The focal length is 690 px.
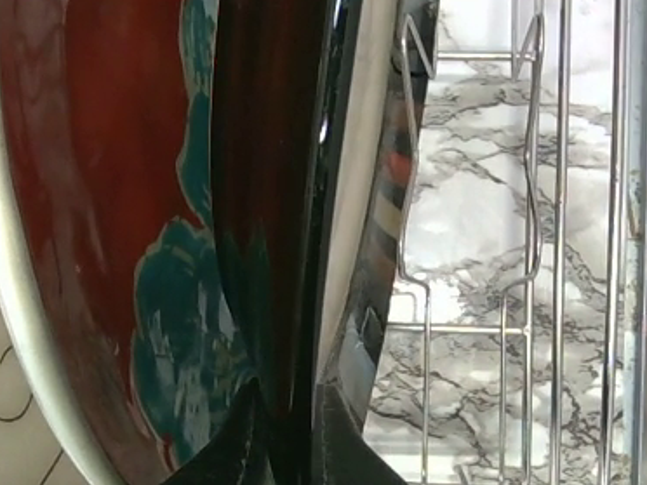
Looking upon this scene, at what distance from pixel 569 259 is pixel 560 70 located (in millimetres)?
82

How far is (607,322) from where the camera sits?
0.287 metres

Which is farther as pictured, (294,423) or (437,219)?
(437,219)

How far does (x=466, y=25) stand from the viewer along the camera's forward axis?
30.5 centimetres

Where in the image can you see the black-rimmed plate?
[289, 152]

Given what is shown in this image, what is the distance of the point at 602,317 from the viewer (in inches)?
11.33

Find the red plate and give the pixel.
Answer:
(113, 152)

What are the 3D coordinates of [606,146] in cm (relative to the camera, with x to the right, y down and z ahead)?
(12.1, -4.1, 29.6)

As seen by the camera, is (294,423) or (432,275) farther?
(432,275)

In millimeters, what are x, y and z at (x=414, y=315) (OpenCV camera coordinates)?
(39, 32, 291)

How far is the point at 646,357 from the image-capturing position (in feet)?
0.936

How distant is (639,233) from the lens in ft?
0.957

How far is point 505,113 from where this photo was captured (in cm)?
29.9

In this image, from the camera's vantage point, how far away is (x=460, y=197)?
0.296 meters

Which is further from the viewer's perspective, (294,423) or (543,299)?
(543,299)

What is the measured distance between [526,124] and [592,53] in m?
0.042

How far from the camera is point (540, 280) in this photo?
11.44 inches

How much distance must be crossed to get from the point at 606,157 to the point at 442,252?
8.1 cm

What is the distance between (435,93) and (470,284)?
8.4 centimetres
